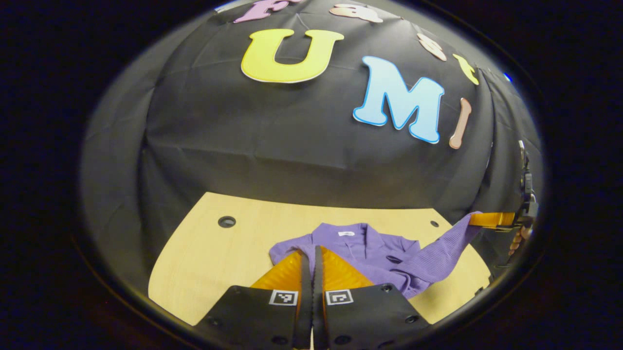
[request] In this picture, how far from the camera is point x=352, y=160? Roughly is fine.
[reply] Roughly 57cm
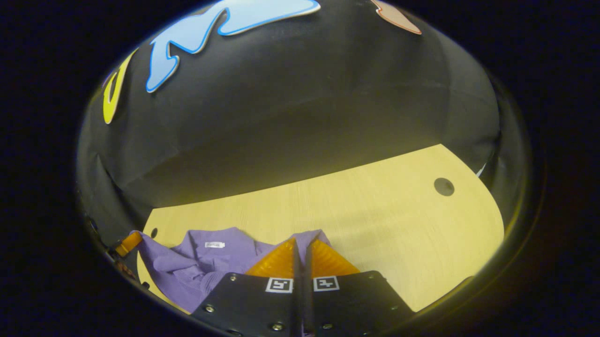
[request] In this picture, how far from the camera is point x=308, y=115? Roughly is fine.
[reply] Roughly 24cm
